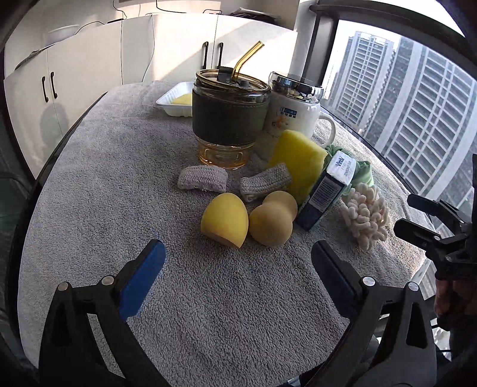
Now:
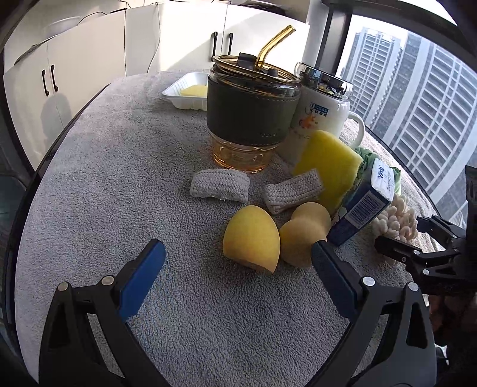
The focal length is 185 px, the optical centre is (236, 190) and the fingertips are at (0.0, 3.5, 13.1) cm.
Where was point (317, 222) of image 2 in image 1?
[284, 207]
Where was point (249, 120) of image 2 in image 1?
[225, 124]
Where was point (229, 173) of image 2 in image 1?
[209, 168]
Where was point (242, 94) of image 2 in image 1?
[219, 103]
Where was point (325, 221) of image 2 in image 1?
[291, 207]
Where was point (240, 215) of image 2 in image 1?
[215, 202]
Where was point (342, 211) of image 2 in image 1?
[307, 198]
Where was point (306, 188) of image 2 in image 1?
[275, 179]
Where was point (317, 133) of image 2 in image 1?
[284, 132]
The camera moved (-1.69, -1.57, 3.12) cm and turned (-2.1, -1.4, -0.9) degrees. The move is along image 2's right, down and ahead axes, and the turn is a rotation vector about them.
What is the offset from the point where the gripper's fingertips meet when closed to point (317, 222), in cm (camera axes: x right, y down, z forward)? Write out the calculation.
Match in image 1: (284, 207)
Lens distortion: too large to triangulate
Depth by eye ~ 12.7 cm
Right of the camera ~ 6.0 cm
Down from the camera ~ 2.4 cm
Offset = (right, down, depth) - fingertips = (6.0, 2.4, 12.7) - (0.0, 3.5, 13.1) = (6.0, -1.1, -0.4) cm
Would closing now pinch that exact spot? no
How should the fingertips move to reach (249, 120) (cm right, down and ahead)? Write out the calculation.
Match in image 1: (225, 124)
Lens distortion: too large to triangulate
Depth by eye ~ 14.4 cm
Right of the camera ~ 1.1 cm
Down from the camera ~ -5.8 cm
Offset = (right, down, depth) - fingertips = (1.1, -5.8, 14.4) - (0.0, 3.5, 13.1) = (1.1, -9.3, 1.3) cm
Would closing now pinch that exact spot? no
